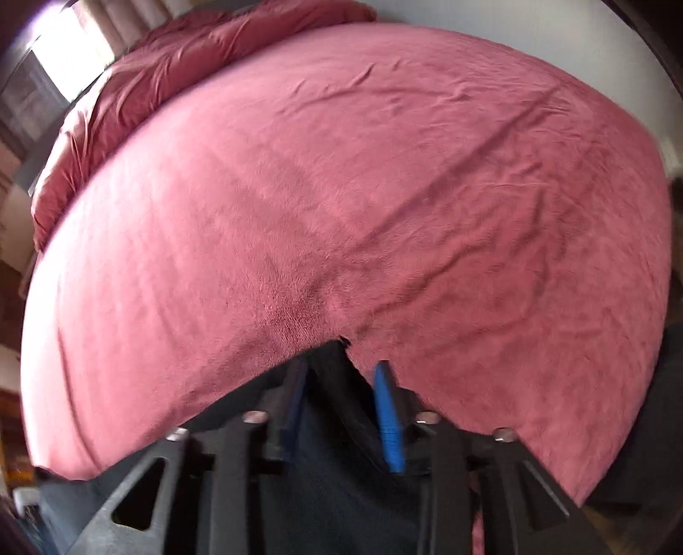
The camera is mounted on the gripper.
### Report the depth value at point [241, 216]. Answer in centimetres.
18.4 cm.

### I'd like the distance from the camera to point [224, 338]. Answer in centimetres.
15.1 cm.

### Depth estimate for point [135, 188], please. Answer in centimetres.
28.0 cm.

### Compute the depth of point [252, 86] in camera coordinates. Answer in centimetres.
32.0 cm.

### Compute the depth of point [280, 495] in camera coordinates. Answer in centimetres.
11.1 cm.

